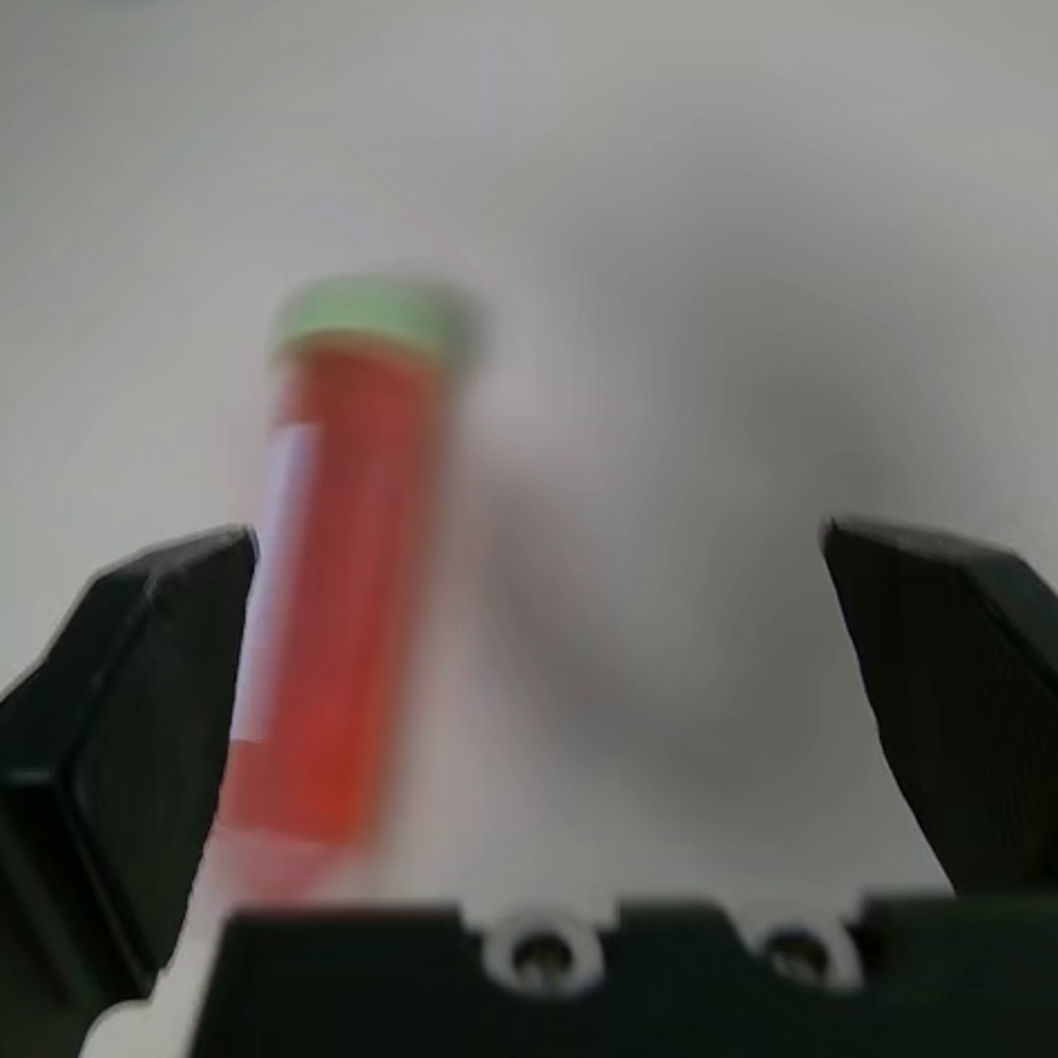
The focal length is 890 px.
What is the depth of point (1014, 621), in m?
0.069
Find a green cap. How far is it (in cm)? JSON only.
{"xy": [416, 315], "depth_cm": 17.9}
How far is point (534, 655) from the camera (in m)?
0.162
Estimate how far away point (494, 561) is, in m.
0.167
